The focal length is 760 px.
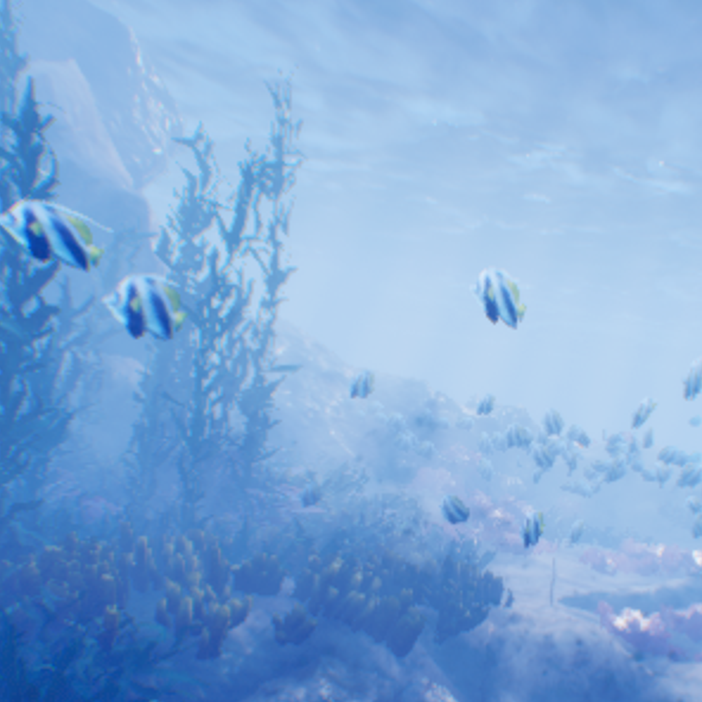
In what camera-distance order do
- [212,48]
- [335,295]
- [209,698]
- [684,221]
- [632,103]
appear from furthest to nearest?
1. [335,295]
2. [684,221]
3. [212,48]
4. [632,103]
5. [209,698]

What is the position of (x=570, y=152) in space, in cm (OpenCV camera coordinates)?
(769, -668, 2644)

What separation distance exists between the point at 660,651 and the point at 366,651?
17.7ft

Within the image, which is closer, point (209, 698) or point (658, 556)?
point (209, 698)

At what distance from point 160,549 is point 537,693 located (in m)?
5.61

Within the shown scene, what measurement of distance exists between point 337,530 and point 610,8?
13.0 meters

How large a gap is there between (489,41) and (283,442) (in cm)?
1241

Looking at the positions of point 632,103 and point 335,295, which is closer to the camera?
point 632,103

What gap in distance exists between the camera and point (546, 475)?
2810 centimetres

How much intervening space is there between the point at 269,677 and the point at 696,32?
1653cm

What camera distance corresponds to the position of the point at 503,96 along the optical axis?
76.2 feet

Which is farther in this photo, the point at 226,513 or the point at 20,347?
the point at 226,513

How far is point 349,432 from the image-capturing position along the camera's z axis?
24648 mm

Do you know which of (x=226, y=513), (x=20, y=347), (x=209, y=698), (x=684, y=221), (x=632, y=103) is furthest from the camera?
(x=684, y=221)

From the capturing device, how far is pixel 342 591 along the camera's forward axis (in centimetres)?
997

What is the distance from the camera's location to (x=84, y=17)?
24.1 meters

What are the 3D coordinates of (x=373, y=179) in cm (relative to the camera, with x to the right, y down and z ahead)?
(130, -725, 3505)

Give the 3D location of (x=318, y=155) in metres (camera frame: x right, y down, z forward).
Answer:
(-0.96, -7.71, 33.35)

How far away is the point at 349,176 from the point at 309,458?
16497 millimetres

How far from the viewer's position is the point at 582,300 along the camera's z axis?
2155 inches

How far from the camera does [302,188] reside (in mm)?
39476

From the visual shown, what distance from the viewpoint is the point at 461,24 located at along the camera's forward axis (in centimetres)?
1978

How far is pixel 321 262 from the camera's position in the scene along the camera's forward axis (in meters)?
61.0
